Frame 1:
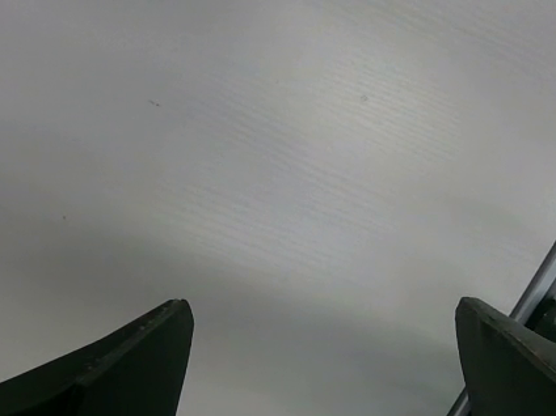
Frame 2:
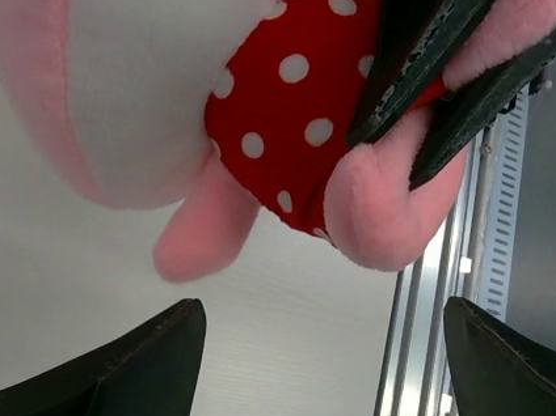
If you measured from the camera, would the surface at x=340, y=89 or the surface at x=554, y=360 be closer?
surface at x=554, y=360
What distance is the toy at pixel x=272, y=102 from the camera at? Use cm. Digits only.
14
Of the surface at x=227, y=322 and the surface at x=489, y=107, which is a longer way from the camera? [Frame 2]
surface at x=227, y=322
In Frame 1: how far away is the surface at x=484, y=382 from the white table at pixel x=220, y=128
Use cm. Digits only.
22
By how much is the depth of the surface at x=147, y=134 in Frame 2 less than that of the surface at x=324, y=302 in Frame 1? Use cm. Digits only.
18
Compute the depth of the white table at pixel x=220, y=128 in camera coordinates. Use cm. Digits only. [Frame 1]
30
